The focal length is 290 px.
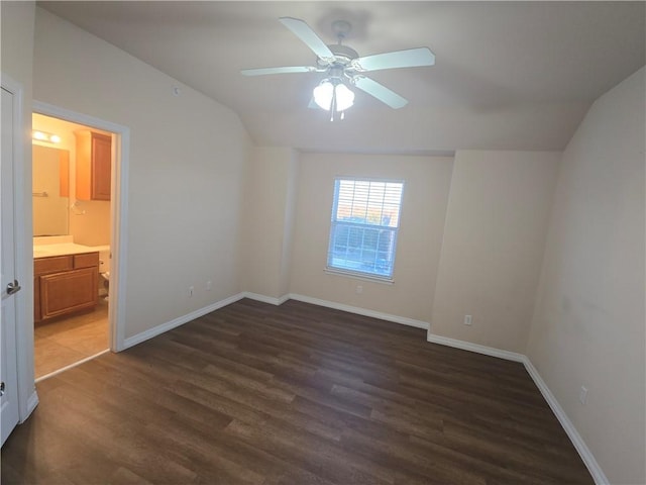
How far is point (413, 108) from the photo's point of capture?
9.87ft

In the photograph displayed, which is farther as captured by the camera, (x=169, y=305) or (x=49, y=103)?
(x=169, y=305)

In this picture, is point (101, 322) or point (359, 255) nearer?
point (101, 322)

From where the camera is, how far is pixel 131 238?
2719 mm

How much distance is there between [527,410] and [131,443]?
3027 mm

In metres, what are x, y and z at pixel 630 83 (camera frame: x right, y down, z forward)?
(2.22, -1.15, 2.06)

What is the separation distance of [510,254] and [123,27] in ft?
13.7

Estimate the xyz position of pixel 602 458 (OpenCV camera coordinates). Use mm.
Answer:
(1784, 1378, 1825)

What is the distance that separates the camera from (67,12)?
1.94 m

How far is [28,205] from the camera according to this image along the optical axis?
176 cm

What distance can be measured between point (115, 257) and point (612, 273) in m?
4.01

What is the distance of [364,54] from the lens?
2100mm

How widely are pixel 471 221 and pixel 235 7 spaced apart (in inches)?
121

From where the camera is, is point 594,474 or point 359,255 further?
point 359,255

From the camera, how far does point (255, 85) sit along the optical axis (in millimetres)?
2875

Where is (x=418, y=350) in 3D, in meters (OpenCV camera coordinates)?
(1.13, 1.28, 3.39)

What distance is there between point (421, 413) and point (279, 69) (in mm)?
2713

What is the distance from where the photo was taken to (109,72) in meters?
2.34

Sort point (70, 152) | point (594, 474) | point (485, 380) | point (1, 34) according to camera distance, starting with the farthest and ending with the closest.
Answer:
point (70, 152), point (485, 380), point (594, 474), point (1, 34)

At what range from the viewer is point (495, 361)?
3.29m

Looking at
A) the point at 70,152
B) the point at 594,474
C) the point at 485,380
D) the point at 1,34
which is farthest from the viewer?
the point at 70,152

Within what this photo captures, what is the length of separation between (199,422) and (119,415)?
1.83ft

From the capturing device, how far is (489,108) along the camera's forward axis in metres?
2.79
